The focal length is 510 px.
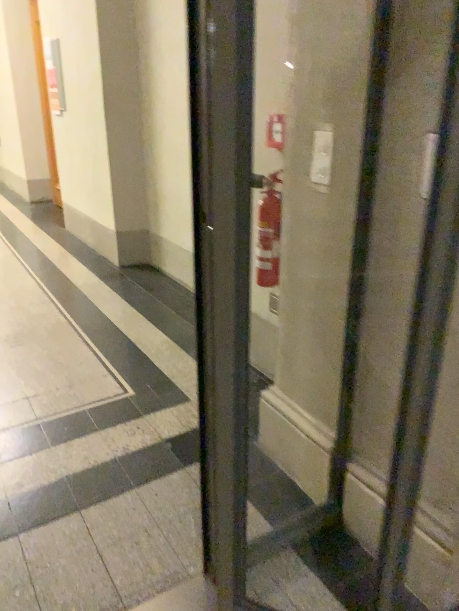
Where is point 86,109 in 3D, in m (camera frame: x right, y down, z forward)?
(-1.24, -1.64, 4.41)

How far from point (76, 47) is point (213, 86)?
3.94m

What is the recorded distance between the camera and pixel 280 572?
1.52m

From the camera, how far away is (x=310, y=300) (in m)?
1.67

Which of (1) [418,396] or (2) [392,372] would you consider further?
(2) [392,372]

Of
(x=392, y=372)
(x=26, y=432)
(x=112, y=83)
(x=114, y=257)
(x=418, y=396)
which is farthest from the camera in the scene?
(x=114, y=257)

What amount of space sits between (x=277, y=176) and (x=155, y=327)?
139cm

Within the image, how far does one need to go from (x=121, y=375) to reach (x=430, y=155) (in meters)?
1.97

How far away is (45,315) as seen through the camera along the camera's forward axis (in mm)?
3363

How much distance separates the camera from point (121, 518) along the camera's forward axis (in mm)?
1712

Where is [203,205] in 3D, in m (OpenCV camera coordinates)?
(-0.05, -0.20, 1.11)

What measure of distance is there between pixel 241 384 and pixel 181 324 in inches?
86.6

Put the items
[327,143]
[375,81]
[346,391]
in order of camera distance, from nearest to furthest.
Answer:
[375,81] → [327,143] → [346,391]

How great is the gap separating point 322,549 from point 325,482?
21cm

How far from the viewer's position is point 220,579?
4.85 ft

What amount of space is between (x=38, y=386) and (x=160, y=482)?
97 centimetres

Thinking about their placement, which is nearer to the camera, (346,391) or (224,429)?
(224,429)

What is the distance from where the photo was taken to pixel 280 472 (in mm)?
1958

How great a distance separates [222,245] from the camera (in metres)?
1.02

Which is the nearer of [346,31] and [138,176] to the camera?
[346,31]

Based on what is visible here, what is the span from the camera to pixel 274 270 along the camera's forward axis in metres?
2.27

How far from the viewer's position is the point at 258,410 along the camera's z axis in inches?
77.6

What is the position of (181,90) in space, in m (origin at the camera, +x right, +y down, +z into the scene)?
(-0.32, -1.40, 3.42)
